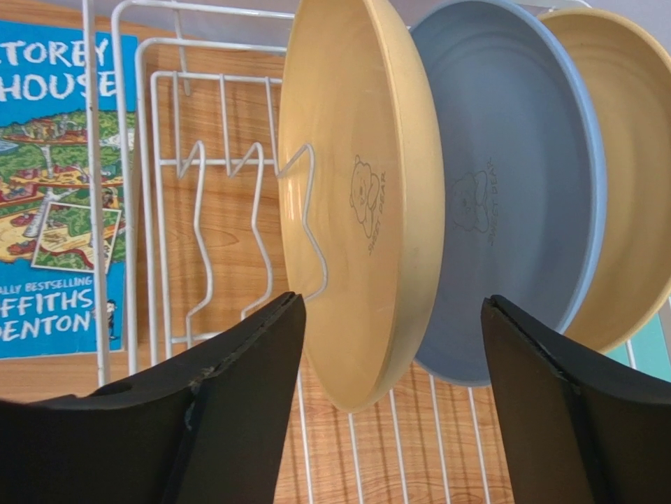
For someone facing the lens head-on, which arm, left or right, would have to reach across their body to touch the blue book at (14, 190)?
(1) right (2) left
(2) left
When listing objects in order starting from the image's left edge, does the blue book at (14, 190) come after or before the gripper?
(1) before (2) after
(1) before
